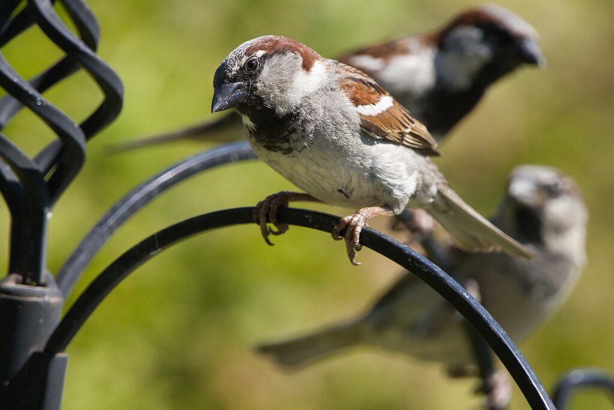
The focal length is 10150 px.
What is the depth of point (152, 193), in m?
3.537
